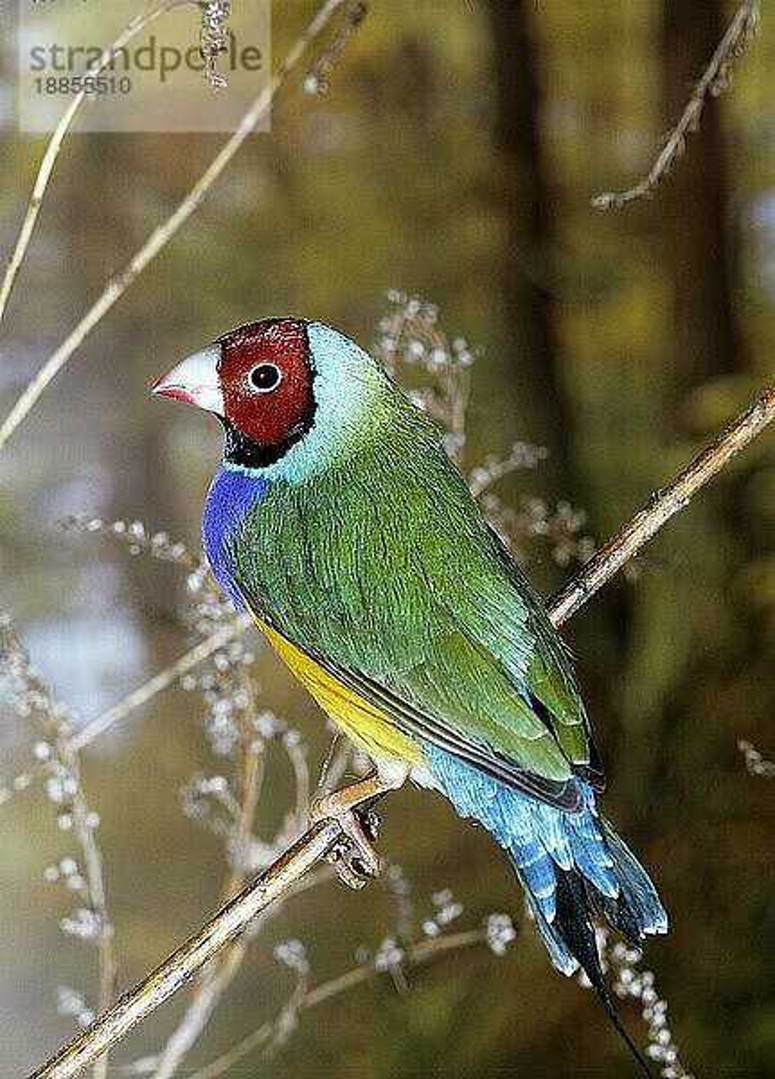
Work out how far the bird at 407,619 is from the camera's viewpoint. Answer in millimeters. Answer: about 300 millimeters
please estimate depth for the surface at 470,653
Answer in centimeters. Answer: about 29.9 centimeters
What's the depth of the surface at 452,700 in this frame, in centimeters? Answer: about 29.5 centimeters
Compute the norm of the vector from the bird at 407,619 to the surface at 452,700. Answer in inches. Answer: about 0.6 inches
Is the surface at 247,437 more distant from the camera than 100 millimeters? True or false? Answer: true
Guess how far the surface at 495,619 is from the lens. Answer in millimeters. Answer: about 301 millimeters
